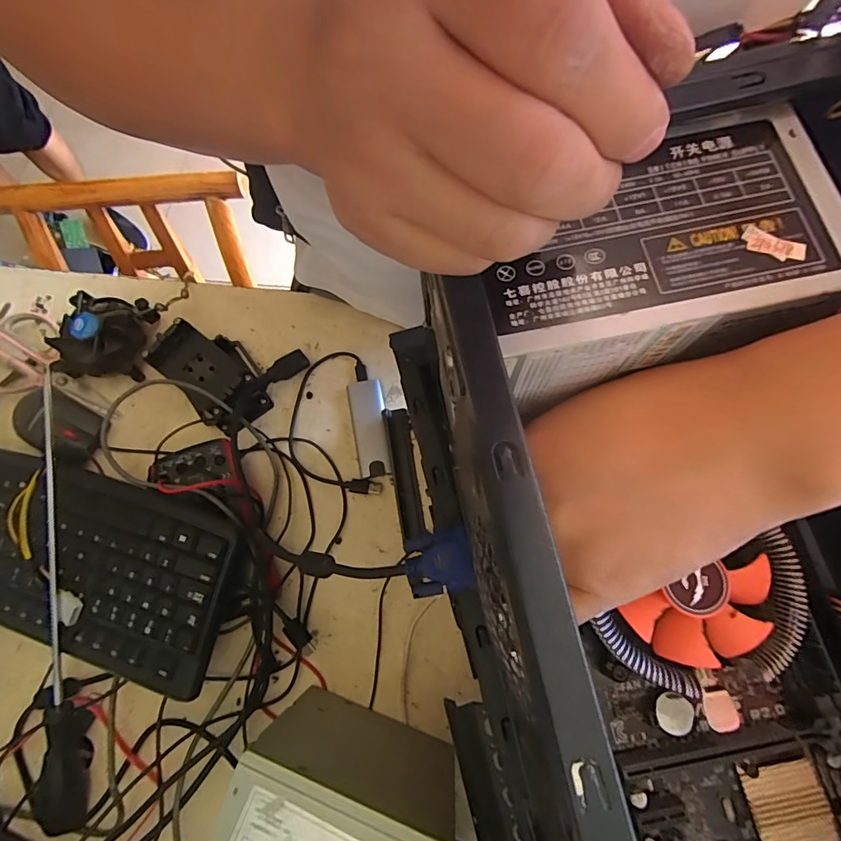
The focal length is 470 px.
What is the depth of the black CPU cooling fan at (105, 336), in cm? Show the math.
Endpoints: (45, 339), (150, 339)
Real size ≈ 11.6 cm
Size in pixels = 150 − 45 = 105 px
Depth = focal length × real size ÷ size in pixels = 470 × 11.6 ÷ 105 = 51.9 cm
